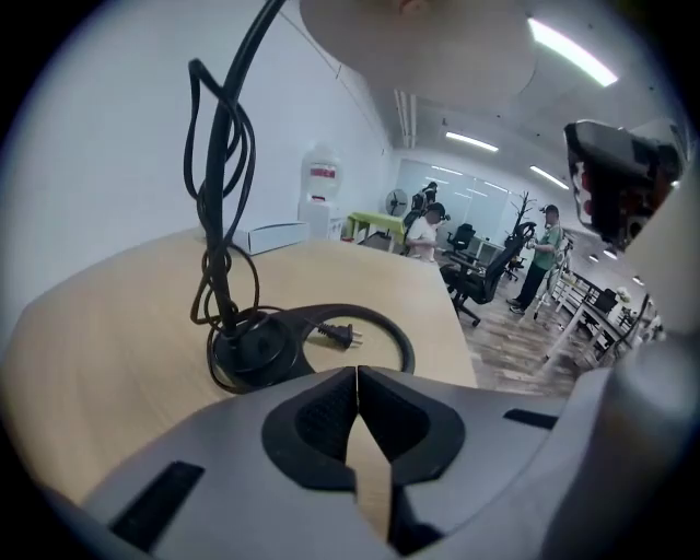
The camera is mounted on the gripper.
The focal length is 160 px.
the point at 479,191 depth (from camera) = 11.5 ft
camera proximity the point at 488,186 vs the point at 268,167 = the point at 268,167
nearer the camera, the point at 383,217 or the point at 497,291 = the point at 383,217
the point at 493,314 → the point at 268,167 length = 9.3 ft
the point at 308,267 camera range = 1.2 ft
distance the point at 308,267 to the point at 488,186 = 17.9 ft
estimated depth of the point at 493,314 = 5.8 ft
